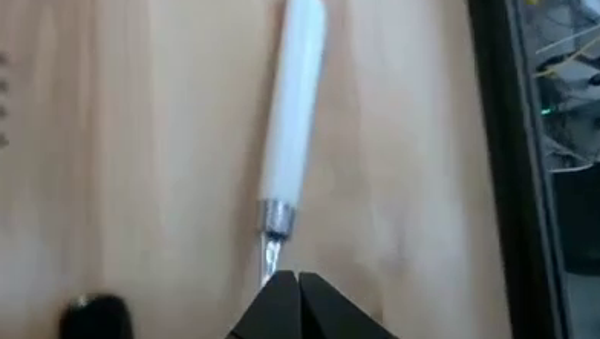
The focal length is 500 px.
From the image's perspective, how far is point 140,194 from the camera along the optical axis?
12.4 centimetres

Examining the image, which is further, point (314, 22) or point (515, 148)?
point (515, 148)

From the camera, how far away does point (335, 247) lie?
16.9 centimetres

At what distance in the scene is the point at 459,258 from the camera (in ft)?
0.723

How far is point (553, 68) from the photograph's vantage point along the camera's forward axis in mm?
2495

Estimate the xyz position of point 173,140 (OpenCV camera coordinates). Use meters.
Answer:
(-0.035, -0.008, 0.134)

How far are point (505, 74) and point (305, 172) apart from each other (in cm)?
14.3

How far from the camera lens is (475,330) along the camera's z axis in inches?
8.58

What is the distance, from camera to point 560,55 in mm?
2551

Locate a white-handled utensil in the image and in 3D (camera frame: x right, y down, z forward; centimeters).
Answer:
(291,115), at (-0.3, -1.6, 15.6)

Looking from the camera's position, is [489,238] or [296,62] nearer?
[296,62]

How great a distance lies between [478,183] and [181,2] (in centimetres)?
16.2

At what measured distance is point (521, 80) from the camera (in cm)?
25.7

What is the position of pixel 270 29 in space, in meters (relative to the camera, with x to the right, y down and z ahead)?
(-0.010, -0.046, 0.167)

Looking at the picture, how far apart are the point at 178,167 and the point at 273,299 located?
58 mm

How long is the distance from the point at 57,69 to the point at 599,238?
247.9 centimetres

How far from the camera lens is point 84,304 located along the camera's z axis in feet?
0.355

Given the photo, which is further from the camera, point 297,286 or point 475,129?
point 475,129
